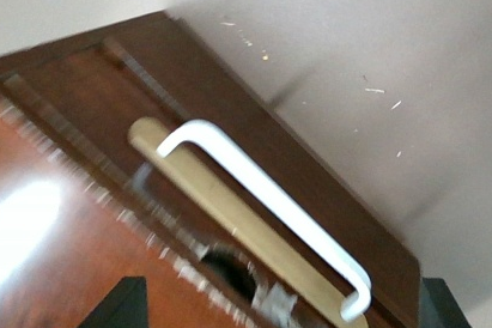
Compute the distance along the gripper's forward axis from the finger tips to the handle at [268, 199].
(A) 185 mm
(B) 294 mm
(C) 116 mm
C
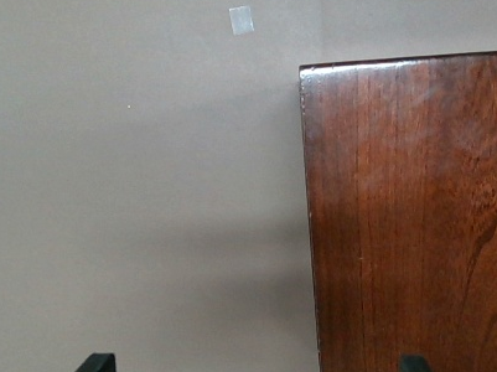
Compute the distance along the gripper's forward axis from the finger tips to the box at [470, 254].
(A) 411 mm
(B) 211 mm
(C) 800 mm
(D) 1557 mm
B
